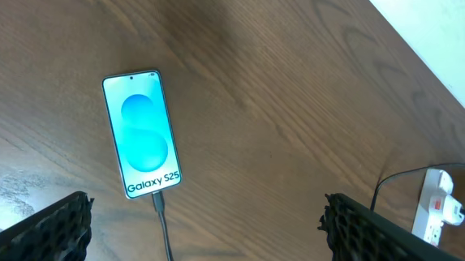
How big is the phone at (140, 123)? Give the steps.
Real span ≈ 14.3 cm
Endpoints: (130, 74), (154, 191)
Span in the image = √((154 − 130)² + (191 − 74)²) = 119 px
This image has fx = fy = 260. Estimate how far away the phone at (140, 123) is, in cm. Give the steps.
Depth = focal length × real span / span in the image = 260 × 14.3 / 119 = 31.2 cm
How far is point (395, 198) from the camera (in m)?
0.526
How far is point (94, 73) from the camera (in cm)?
30.4
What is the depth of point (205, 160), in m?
0.357
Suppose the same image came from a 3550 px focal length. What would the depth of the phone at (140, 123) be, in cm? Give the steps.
Depth = focal length × real span / span in the image = 3550 × 14.3 / 119 = 426.6 cm
